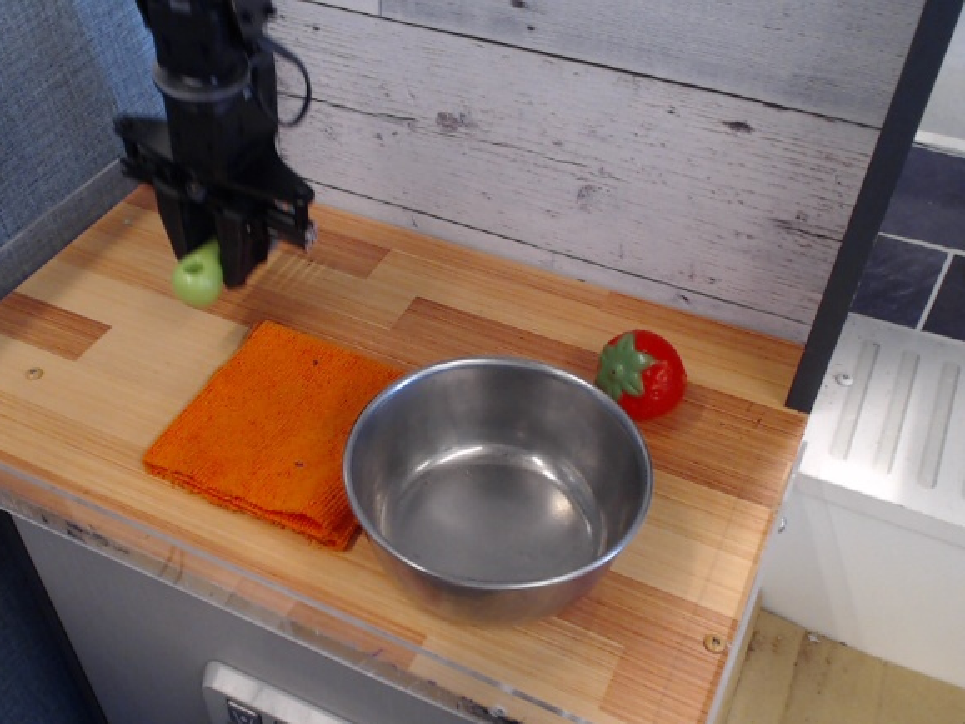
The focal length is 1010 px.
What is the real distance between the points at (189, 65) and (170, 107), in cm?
2.7
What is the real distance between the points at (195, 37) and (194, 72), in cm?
1.6
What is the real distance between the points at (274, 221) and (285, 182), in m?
0.020
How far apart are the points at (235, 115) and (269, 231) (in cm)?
5.5
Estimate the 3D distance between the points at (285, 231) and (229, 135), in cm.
4.9
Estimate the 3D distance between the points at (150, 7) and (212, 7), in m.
0.025
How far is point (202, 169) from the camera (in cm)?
44.5
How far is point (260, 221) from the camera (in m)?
0.461
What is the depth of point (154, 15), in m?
0.392
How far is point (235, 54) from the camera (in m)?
0.415
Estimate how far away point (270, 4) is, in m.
0.420
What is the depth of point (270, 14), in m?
0.423
